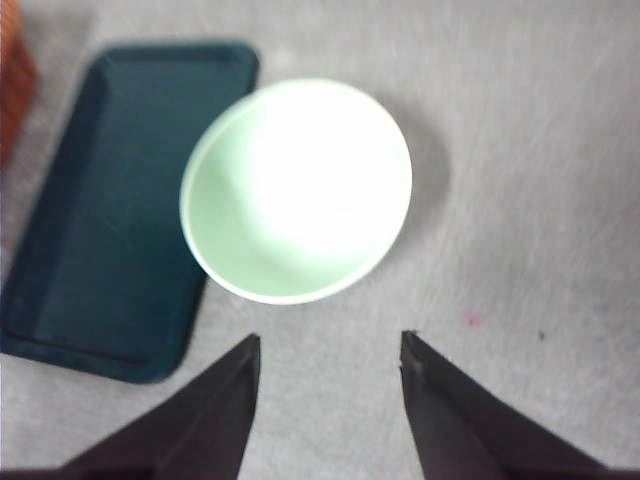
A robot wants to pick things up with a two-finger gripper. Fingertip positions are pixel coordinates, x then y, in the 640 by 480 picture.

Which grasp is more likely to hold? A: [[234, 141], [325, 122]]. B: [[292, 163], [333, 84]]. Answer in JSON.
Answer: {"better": "B", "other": "finger_hits_object"}

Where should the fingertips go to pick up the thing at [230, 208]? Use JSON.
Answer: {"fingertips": [[358, 164], [406, 128]]}

